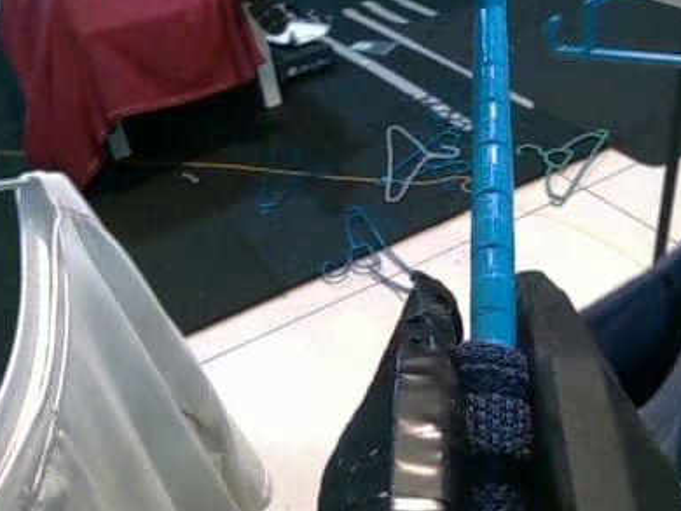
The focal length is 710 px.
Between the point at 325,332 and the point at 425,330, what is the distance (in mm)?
1169

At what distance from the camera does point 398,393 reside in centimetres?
7.5

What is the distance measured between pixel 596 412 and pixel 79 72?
1605 mm

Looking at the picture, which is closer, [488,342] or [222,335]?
[488,342]

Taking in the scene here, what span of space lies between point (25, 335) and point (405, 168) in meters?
1.304

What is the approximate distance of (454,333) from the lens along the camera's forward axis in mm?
86

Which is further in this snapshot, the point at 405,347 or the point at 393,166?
the point at 393,166

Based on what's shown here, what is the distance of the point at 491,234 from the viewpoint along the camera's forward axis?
9.4cm

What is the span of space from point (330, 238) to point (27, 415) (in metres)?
1.136

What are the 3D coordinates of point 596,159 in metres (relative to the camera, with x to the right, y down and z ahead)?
(0.577, -0.216, 1.553)

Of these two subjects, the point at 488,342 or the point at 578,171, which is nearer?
the point at 488,342

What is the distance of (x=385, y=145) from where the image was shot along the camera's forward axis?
5.453ft

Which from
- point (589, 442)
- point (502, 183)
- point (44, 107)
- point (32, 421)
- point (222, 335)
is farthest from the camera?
point (44, 107)

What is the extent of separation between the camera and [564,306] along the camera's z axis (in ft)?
0.295

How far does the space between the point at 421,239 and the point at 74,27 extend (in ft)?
2.730

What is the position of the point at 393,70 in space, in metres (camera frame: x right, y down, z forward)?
(0.149, -0.511, 1.944)

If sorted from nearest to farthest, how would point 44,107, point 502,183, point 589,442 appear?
point 589,442
point 502,183
point 44,107

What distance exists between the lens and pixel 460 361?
0.080m

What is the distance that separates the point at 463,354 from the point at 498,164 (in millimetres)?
38

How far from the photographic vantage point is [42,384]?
314mm

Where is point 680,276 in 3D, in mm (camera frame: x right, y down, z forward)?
(137, 9, 276)

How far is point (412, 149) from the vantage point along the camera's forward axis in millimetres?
1637

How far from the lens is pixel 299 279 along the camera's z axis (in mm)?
1349
